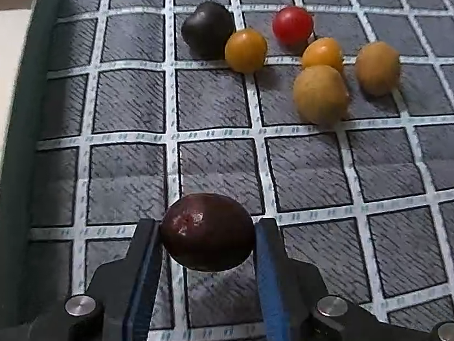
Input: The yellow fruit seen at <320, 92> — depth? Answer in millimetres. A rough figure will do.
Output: 169
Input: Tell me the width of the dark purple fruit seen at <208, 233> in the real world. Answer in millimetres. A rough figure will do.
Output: 28
